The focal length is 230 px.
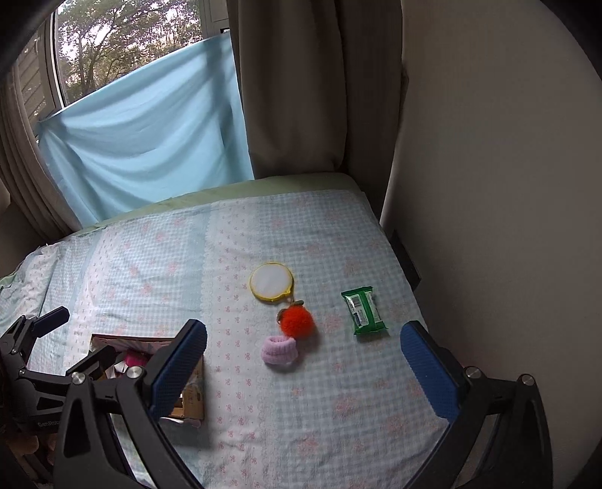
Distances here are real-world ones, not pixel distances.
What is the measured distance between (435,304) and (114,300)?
1.052 meters

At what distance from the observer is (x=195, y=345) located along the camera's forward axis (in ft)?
0.316

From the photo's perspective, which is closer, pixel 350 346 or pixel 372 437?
pixel 372 437

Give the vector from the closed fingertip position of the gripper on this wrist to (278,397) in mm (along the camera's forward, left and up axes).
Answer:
(279, 50, -249)

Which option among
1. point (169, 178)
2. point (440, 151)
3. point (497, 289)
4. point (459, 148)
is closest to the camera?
point (497, 289)

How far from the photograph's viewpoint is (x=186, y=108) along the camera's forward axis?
2.444 ft

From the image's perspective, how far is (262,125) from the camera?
0.706 meters

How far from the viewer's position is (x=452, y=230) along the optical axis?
1.761 ft

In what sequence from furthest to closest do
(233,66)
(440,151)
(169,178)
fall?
(169,178) → (233,66) → (440,151)

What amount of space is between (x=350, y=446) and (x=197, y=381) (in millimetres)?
341

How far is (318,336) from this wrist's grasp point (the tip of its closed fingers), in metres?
0.385

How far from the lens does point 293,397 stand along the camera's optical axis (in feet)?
1.333

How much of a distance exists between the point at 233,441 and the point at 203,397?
0.122 metres

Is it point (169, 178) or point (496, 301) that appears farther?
point (169, 178)

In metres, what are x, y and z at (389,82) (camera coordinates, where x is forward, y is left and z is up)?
(0.557, -0.290, 0.577)

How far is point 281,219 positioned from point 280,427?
0.574 m

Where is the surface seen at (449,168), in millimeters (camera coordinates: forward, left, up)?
(498, -397, 240)

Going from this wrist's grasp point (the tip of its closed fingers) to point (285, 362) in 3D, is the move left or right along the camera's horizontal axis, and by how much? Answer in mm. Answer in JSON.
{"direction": "left", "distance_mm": 36}

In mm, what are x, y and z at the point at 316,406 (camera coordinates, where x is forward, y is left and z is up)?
(390, -29, -295)

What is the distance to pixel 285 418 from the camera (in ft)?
1.245

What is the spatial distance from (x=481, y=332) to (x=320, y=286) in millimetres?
449

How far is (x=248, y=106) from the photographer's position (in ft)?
2.119

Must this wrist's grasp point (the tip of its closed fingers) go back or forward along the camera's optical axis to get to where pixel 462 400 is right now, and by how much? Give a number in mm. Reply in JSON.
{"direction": "back", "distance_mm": 75}

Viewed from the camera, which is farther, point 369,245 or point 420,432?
point 369,245

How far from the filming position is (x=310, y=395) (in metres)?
0.406

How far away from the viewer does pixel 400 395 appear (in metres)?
0.382

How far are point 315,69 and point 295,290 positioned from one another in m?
0.661
